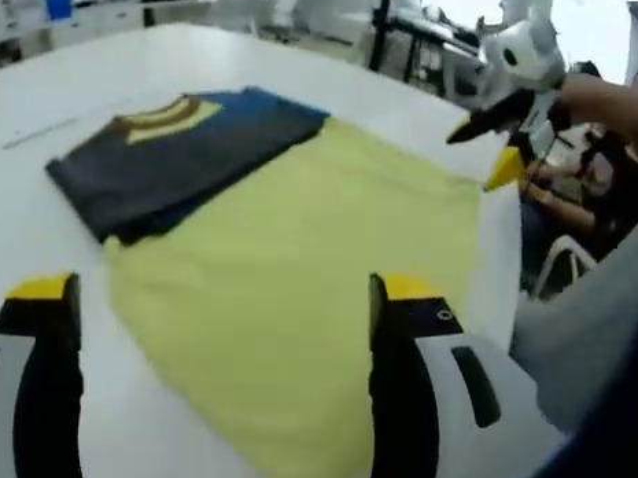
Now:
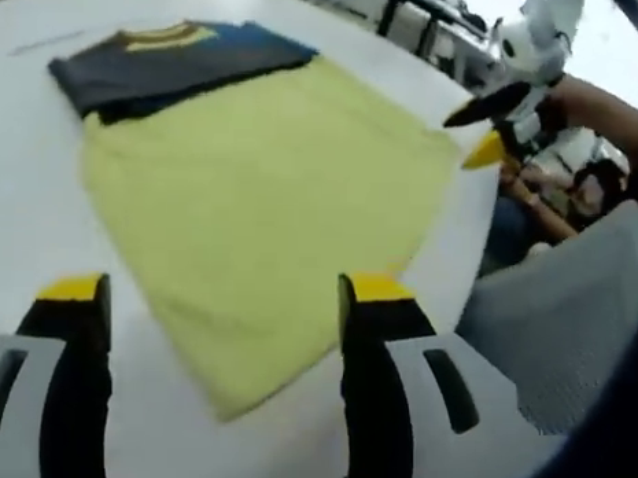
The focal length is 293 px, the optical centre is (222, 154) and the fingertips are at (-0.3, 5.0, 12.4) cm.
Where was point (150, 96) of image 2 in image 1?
[168, 207]
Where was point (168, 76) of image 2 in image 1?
[181, 175]
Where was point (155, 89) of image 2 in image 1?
[172, 198]
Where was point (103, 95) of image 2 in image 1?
[117, 212]
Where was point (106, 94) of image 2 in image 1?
[120, 210]
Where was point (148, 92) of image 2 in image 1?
[166, 202]
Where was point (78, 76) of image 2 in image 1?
[84, 183]
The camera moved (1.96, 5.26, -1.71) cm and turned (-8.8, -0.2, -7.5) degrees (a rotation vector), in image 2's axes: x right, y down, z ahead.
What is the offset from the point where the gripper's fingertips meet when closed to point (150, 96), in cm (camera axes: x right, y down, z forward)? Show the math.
In image 1: (168, 207)
Lens distortion: small
With the camera's turn undone = (168, 207) rotated by (8.8, 0.2, 7.5) degrees = (166, 154)
Disparity in y = 154 − 96 = 58 px
Pixels from centre = 154 − 154 = 0 px
Depth = (focal length × move down − pixels from centre × move ahead) / disparity = (293 × 5.26 − 0 × (-1.71)) / 58 = (1541.18 − 0) / 58 = 1541.18 / 58 = 26.6 cm
Right of the camera ≈ -6.8 cm
Down from the camera ≈ -5.4 cm
From the fingertips = (right, down, depth) − fingertips = (-6.8, -5.4, 26.6) − (-0.3, 5.0, 12.4) = (-6.5, -10.4, 14.2) cm
Would the fingertips close on that exact spot? no
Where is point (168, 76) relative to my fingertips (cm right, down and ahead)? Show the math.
In image 1: (181, 175)
Lens distortion: small
With the camera's turn undone = (181, 175) rotated by (8.8, 0.2, 7.5) degrees = (183, 125)
Disparity in y = 125 − 76 = 49 px
Pixels from centre = 125 − 154 = -29 px
Depth = (focal length × move down − pixels from centre × move ahead) / disparity = (293 × 5.26 − (-29) × (-1.71)) / 49 = (1541.18 − 49.59) / 49 = 1491.59 / 49 = 30.4 cm
Right of the camera ≈ -5.9 cm
Down from the camera ≈ -8.4 cm
From the fingertips = (right, down, depth) − fingertips = (-5.9, -8.4, 30.4) − (-0.3, 5.0, 12.4) = (-5.6, -13.4, 18.0) cm
Would the fingertips close on that exact spot? no
